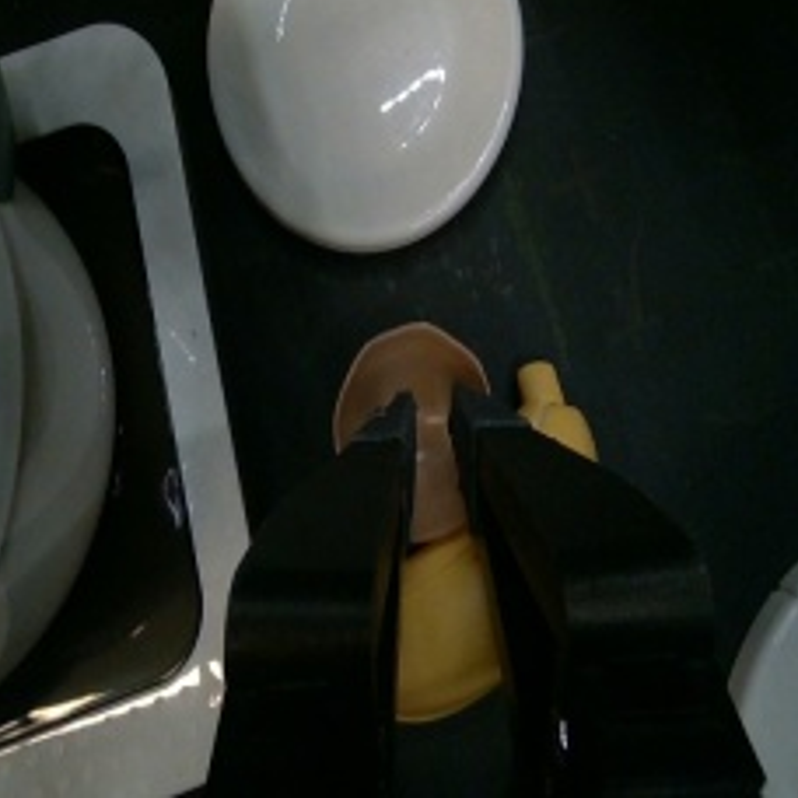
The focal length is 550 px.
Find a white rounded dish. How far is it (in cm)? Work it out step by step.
Pixel: (365, 61)
Endpoints: (211, 77), (519, 77)
Apparent size = 519 − 211 = 308 px
Actual size ≈ 9.6 cm
Distance from the camera = focal length × actual size / apparent size = 550 × 9.6 / 308 = 17.1 cm
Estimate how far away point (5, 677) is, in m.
0.120
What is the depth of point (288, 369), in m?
0.172
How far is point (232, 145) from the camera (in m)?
0.169
